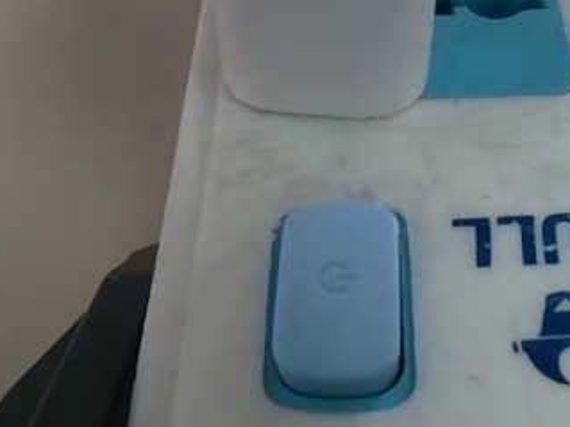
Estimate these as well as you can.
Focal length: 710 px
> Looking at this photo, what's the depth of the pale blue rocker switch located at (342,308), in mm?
64 mm or so.
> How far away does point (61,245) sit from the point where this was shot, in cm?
Somewhere near 11.3 cm.
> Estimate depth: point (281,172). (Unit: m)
Roughly 0.076 m.
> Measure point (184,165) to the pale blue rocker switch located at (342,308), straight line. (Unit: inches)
1.1 in or so.
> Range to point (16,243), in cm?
About 11.4 cm.
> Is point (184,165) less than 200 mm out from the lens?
Yes
